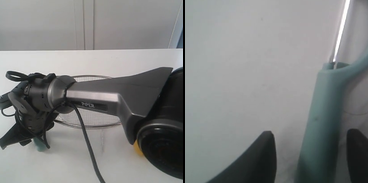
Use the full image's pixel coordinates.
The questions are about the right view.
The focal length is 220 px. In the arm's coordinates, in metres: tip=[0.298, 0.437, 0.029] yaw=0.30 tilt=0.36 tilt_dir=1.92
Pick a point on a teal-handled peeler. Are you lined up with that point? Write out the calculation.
Teal-handled peeler: pixel (321, 138)
Spot straight below the gripper: (310, 150)
Gap right in the picture ≈ 0.005 m
Gap up in the picture ≈ 0.007 m
Picture right, in the arm's axes = (cos(yaw), sin(yaw)) = (cos(0.30), sin(0.30)) = (0.955, 0.296)
Picture up, in the arm's axes = (-sin(yaw), cos(yaw)) = (-0.296, 0.955)
Move = gap right · picture right + gap up · picture up = 0.005 · (0.955, 0.296) + 0.007 · (-0.296, 0.955) = (0.003, 0.008) m
New position = tip + move = (0.298, 0.437) + (0.003, 0.008) = (0.301, 0.445) m
Length of the move = √(0.003² + 0.008²) = 0.009 m
Lined up (within 0.02 m)? 0.009 < 0.02, so yes
